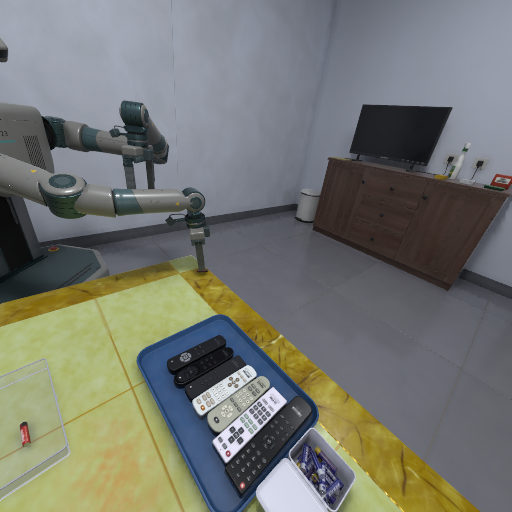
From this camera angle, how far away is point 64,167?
157.6 cm

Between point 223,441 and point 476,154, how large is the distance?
2.615m

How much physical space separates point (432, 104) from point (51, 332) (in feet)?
9.526

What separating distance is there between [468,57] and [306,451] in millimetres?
2787

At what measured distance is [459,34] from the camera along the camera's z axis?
1.817m

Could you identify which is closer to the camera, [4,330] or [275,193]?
[4,330]

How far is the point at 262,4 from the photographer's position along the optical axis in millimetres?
1943

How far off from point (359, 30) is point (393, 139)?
118.1cm

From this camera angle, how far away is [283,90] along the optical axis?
2.432 meters

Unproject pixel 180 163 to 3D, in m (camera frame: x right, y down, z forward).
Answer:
(-0.659, -0.808, 2.067)

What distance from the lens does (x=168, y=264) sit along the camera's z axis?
965 mm

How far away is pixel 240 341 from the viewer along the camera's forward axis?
0.663 meters

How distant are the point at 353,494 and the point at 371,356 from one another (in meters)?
0.956

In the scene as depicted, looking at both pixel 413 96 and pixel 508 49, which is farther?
pixel 413 96

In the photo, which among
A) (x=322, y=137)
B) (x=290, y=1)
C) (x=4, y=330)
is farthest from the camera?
(x=322, y=137)

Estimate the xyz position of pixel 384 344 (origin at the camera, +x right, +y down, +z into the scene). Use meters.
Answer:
(0.724, 0.498, 1.333)

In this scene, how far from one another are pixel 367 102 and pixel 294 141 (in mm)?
822

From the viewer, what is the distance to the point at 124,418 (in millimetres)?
466

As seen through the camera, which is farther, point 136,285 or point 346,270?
point 346,270

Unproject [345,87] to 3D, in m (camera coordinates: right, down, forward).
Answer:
(0.953, -1.795, 2.520)

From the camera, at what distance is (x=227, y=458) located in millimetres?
411

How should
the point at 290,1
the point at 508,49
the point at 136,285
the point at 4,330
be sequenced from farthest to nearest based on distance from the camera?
1. the point at 290,1
2. the point at 508,49
3. the point at 136,285
4. the point at 4,330

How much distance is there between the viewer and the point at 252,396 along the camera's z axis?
511 mm
